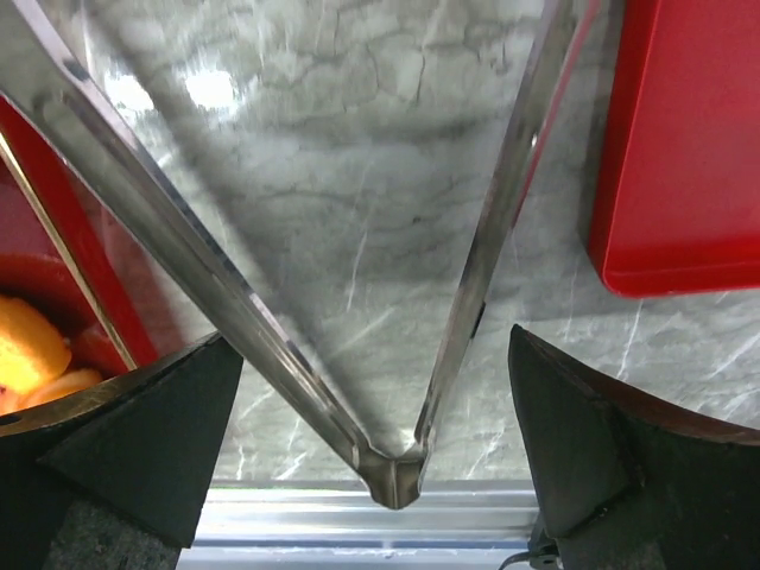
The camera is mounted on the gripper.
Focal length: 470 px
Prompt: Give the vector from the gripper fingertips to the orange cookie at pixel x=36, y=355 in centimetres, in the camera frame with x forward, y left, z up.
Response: (-0.3, 10.7, -0.5)

